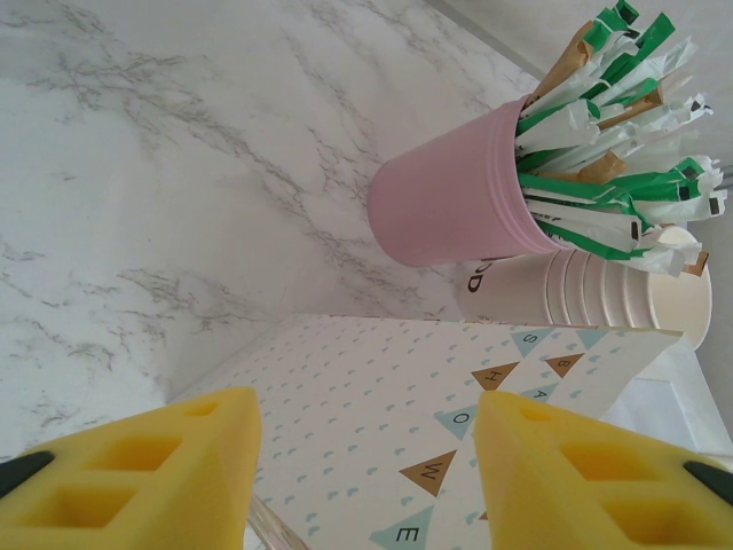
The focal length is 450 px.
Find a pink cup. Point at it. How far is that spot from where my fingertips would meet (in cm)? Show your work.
Where the fingertips would meet: pixel (369, 413), depth ≈ 9.5 cm
Pink cup: pixel (447, 201), depth ≈ 32.0 cm
Ahead = object depth − fingertip depth = 32.0 − 9.5 = 22.5 cm
Right of the fingertips ≈ 5.8 cm
Down from the fingertips ≈ -8.2 cm
Total distance = √(ahead² + right² + down²) = √(22.5² + 5.8² + (-8.2)²) = 24.6 cm
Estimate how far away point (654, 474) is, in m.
0.061
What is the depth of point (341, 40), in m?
0.396
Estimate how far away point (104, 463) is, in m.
0.066
